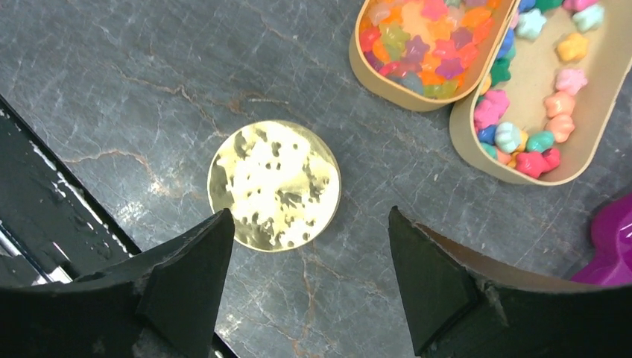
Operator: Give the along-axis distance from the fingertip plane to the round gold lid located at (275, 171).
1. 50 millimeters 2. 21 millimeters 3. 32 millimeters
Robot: 1.
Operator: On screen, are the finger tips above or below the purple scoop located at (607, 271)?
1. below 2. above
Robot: 2.
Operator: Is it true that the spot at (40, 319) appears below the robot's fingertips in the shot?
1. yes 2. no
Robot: 1.
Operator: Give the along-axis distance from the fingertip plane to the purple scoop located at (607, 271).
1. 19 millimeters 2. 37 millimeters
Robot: 1.
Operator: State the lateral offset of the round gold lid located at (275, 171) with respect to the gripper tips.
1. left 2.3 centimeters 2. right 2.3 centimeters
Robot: 1.
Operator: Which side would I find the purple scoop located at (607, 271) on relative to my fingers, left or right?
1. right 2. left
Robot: 1.
